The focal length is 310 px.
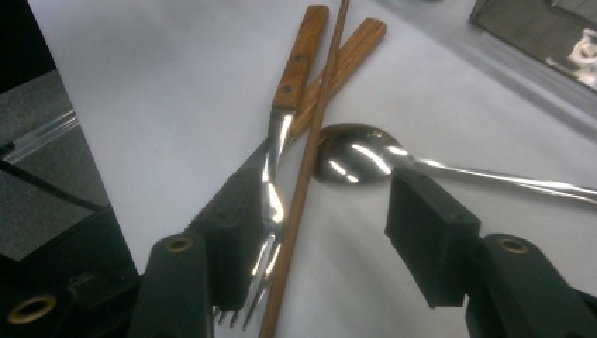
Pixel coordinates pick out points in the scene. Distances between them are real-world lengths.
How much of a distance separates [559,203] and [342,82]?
0.121 meters

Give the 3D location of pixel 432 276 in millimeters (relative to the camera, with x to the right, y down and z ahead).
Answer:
(33, 27, 76)

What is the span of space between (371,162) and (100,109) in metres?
0.179

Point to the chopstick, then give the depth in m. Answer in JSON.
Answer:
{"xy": [306, 175], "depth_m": 0.154}

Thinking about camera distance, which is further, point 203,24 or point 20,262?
point 20,262

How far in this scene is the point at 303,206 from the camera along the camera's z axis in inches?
5.92

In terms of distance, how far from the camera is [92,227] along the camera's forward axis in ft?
1.044

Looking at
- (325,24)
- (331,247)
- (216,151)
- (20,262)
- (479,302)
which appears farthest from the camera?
(20,262)

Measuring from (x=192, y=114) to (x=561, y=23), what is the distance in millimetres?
204

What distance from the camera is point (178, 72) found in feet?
0.685

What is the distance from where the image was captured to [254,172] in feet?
0.320

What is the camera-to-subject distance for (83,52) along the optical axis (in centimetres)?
23.1

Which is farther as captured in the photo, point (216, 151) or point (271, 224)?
point (216, 151)

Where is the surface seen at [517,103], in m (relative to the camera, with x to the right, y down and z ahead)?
(0.119, -0.036, 0.165)

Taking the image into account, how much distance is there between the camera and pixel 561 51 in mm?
159

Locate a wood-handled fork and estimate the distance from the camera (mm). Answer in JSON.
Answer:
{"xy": [278, 149], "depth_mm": 155}

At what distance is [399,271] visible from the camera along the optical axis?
134mm

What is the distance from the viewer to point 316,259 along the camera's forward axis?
0.463 ft

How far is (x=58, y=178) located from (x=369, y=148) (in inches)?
44.65
